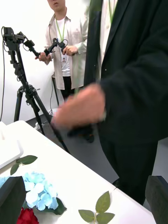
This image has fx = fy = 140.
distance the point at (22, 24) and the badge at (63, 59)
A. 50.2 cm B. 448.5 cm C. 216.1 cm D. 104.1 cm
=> D
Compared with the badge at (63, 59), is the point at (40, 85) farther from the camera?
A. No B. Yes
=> B
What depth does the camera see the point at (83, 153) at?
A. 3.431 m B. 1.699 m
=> B
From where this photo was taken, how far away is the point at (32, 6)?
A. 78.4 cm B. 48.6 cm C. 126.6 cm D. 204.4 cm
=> D
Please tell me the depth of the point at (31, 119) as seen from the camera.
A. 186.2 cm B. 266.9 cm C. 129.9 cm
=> B
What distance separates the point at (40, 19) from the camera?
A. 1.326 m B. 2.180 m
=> B
